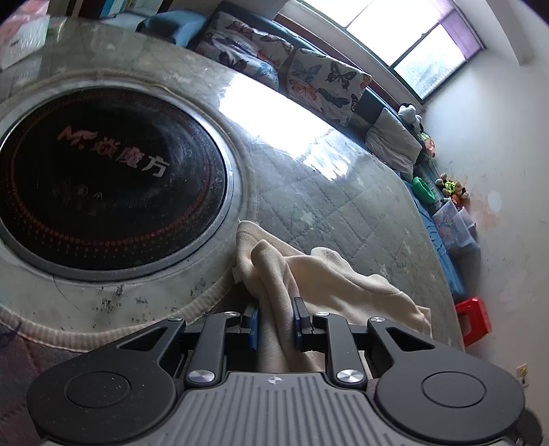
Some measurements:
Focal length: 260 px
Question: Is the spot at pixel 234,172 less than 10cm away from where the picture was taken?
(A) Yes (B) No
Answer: (B) No

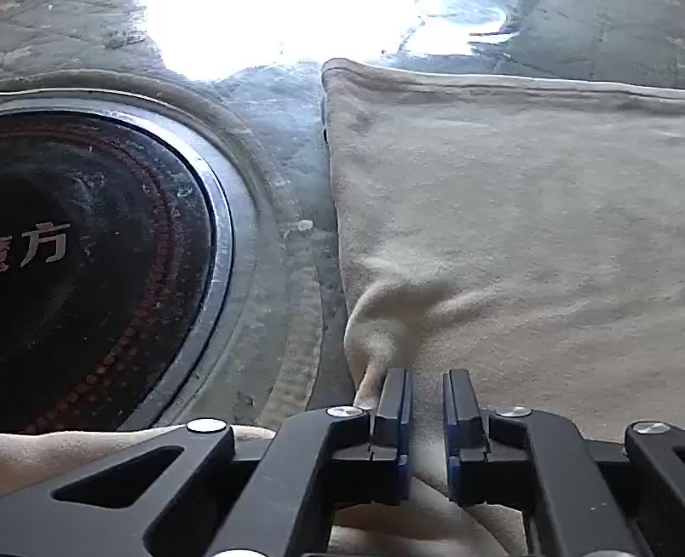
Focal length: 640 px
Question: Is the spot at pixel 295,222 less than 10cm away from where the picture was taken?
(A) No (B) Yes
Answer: (A) No

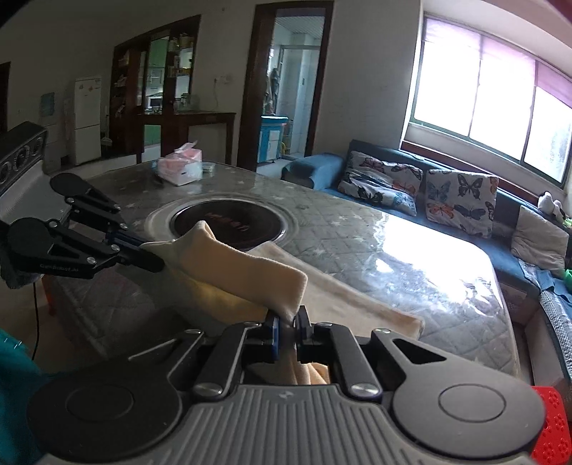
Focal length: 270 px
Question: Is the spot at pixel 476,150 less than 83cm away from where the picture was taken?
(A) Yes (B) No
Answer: (B) No

